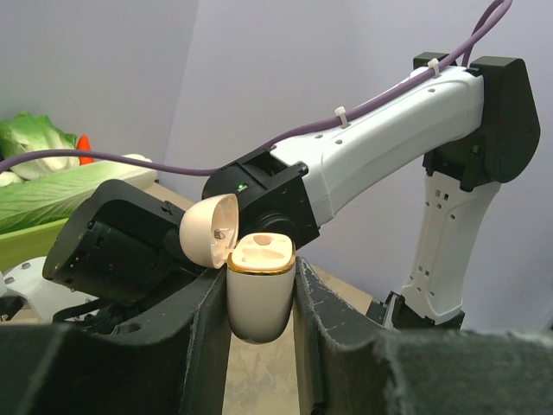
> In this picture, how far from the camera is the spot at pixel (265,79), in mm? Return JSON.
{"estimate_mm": 833}
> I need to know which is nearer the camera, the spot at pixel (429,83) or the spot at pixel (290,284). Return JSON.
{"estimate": "spot at pixel (290,284)"}
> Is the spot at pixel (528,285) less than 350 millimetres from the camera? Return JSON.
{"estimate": false}
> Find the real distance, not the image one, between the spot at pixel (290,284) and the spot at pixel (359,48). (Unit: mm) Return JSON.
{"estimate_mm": 743}
